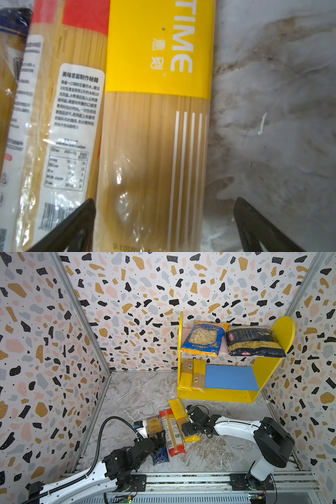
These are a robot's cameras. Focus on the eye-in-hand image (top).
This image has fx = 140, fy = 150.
Work out whether, in its camera frame, the gripper shifts up or down to point straight at the yellow spaghetti pack at (152, 152). -> Up.
From this vantage point, how far off is the yellow spaghetti pack at (152, 152)? -> 9.8 centimetres.
Quick one: lateral offset from the jaws to the yellow spaghetti pack at (152, 152)? -> 0.8 centimetres left.
